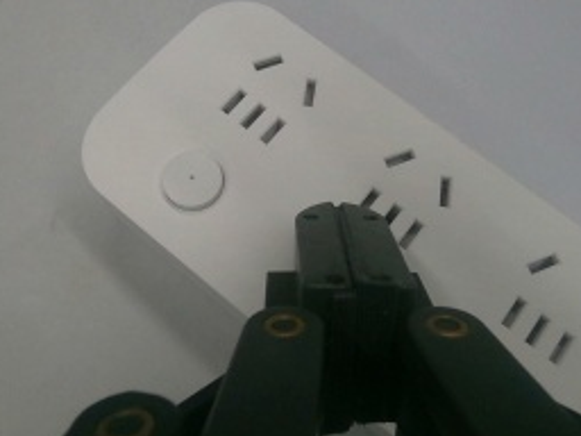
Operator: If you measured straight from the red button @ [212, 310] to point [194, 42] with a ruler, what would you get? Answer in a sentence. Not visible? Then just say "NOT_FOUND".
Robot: NOT_FOUND
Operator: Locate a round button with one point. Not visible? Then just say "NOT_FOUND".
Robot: [191, 182]
